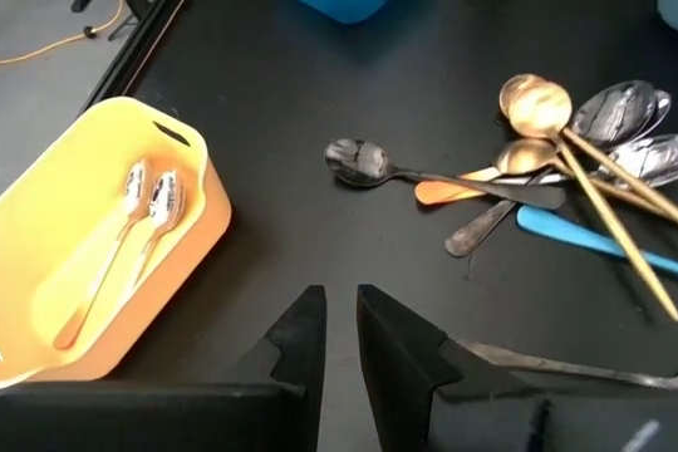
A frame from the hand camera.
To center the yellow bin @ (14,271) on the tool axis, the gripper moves 9.8 inches left and 3.6 inches down.
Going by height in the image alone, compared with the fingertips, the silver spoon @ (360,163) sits higher.
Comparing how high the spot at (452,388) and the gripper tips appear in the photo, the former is lower.
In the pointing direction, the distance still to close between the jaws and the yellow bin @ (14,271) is 8.1 inches.
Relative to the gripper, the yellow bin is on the left.
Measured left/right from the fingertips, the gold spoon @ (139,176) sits 6.0 inches left.
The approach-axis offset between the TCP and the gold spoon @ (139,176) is 9.9 inches.
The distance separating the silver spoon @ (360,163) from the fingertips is 8.4 inches.
